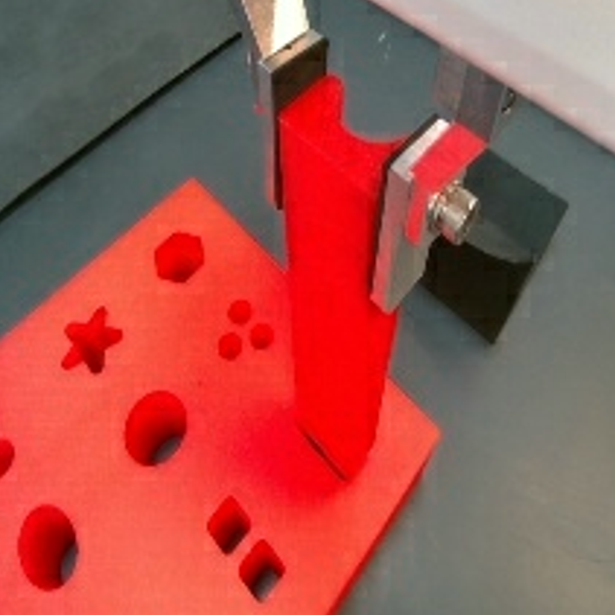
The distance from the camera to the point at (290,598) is 22.0 cm.
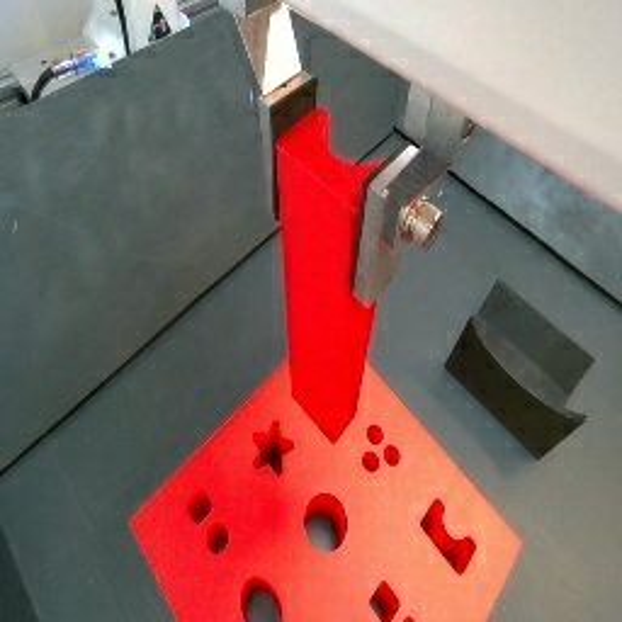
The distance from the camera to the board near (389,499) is 31.6 cm.
